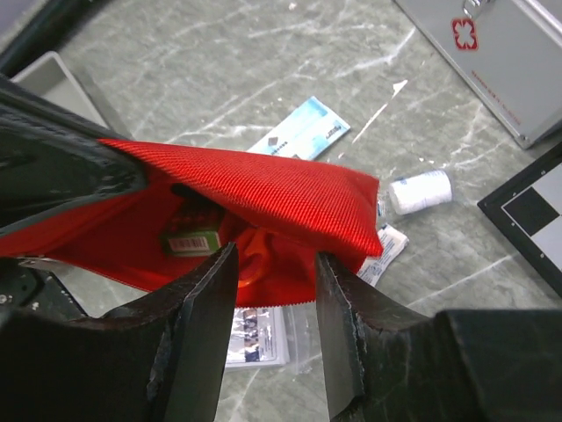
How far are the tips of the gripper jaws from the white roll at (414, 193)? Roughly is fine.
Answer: around 9 inches
